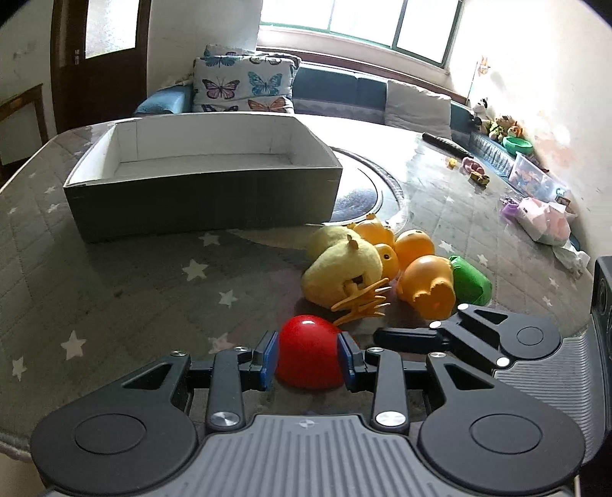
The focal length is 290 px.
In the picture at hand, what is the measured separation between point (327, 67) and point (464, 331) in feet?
6.977

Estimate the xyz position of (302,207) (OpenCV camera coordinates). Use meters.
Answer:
(-0.006, -0.063, 0.289)

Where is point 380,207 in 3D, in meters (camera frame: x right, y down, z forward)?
(0.099, -0.085, 0.375)

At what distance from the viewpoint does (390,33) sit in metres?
2.016

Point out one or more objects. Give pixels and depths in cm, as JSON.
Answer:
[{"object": "orange rubber ducks", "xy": [425, 287], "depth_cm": 21.2}, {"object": "red dome-shaped toy", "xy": [310, 353], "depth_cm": 17.4}, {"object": "grey box", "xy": [199, 199], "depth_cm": 24.2}, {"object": "yellow plush chick", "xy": [340, 273], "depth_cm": 20.4}, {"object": "star-patterned table", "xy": [134, 275], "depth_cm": 22.0}]

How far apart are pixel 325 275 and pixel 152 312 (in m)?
0.139

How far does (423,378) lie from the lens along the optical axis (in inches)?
3.68

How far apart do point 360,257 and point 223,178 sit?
0.445 feet

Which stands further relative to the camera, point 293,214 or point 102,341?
point 293,214

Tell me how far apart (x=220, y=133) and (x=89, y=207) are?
0.232 m

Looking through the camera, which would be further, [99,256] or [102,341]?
[99,256]

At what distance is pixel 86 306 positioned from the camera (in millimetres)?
187

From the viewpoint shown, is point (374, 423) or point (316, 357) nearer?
point (374, 423)

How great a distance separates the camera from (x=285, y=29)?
181.0 cm

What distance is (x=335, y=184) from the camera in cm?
27.8

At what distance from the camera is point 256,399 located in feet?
0.562

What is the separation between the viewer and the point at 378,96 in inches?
69.50

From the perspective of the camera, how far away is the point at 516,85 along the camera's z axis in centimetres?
151.9
